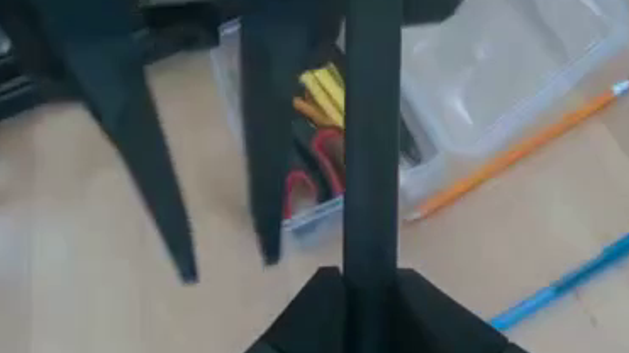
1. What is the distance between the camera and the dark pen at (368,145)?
9.8cm.
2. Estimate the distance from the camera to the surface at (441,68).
43.6cm.
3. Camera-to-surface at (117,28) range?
12.7cm.
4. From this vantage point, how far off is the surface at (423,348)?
8.1cm.
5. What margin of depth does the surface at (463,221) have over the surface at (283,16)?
22.1cm.
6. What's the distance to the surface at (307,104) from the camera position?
42.6cm.
